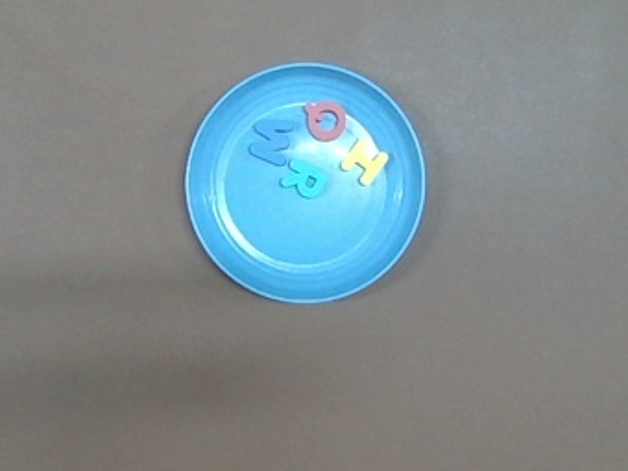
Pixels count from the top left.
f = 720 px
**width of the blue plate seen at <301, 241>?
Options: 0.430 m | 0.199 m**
0.199 m

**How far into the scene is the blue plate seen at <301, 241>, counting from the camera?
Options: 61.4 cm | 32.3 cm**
61.4 cm

